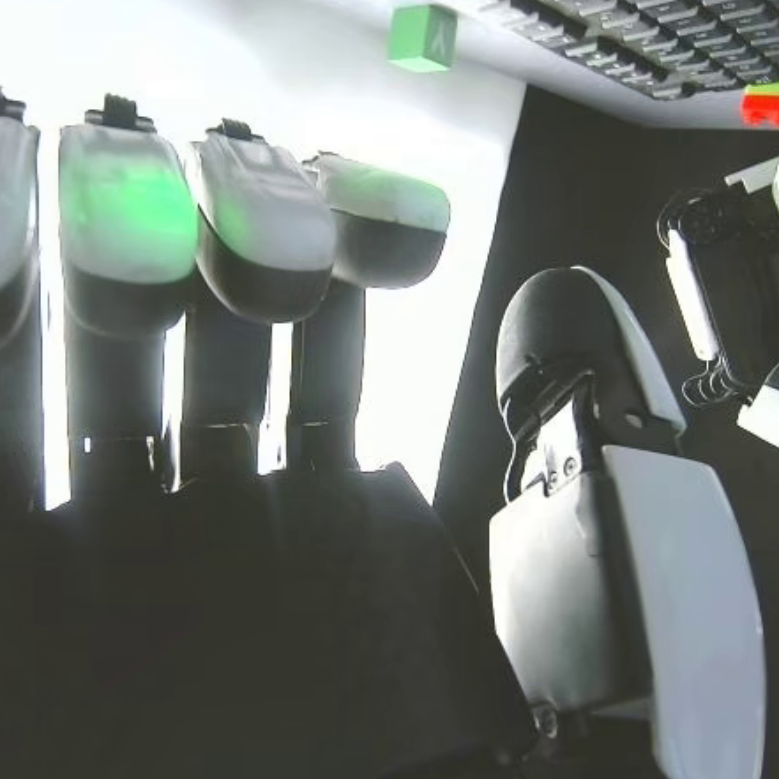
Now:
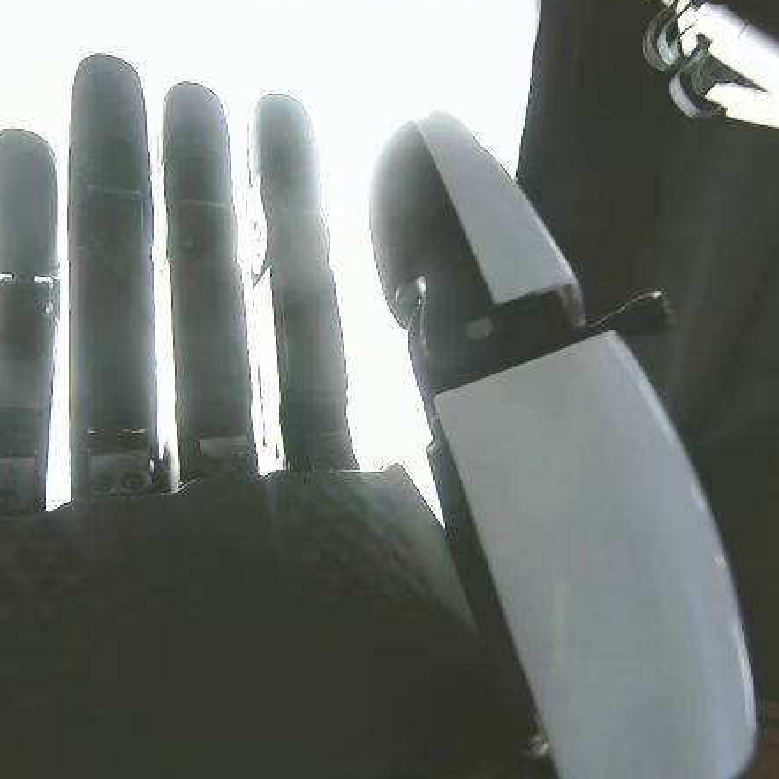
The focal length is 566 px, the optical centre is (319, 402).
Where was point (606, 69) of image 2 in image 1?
[565, 211]
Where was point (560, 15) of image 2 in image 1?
[527, 161]
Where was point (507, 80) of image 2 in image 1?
[475, 213]
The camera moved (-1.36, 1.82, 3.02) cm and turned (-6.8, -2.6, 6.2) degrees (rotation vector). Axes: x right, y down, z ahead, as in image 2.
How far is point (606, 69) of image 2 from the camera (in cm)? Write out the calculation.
In image 1: (565, 211)
Lens distortion: too large to triangulate
Depth by eye ≈ 51.5 cm
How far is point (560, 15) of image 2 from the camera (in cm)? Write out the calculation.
In image 1: (527, 161)
Lens distortion: too large to triangulate
Depth by eye ≈ 48.4 cm
